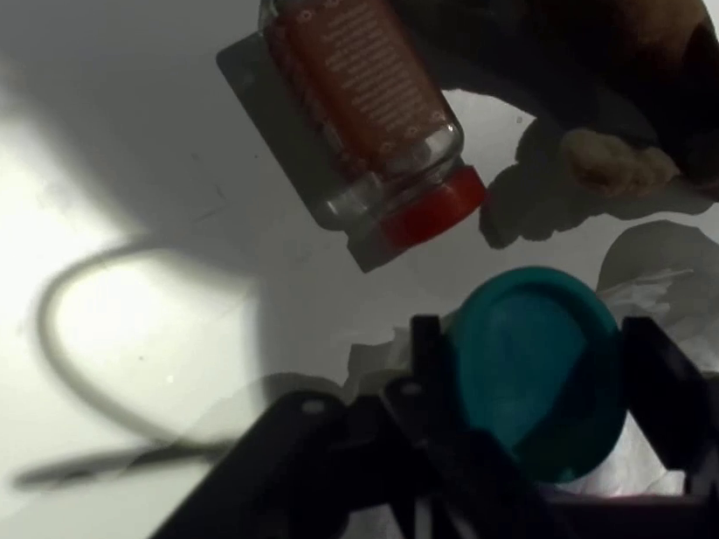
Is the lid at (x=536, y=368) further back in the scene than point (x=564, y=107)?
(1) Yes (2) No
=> (2)
